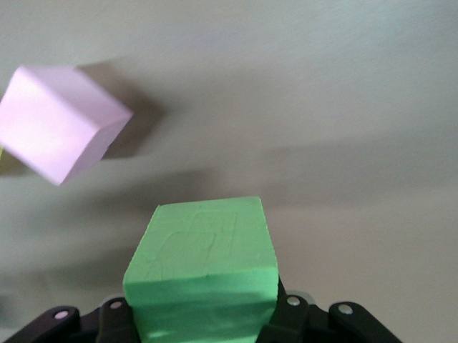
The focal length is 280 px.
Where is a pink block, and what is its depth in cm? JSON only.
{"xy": [61, 121], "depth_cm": 19.0}
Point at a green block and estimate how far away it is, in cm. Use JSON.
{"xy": [201, 278], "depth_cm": 10.2}
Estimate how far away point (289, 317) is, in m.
0.10
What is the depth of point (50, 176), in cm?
20.8
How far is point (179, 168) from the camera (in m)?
0.26
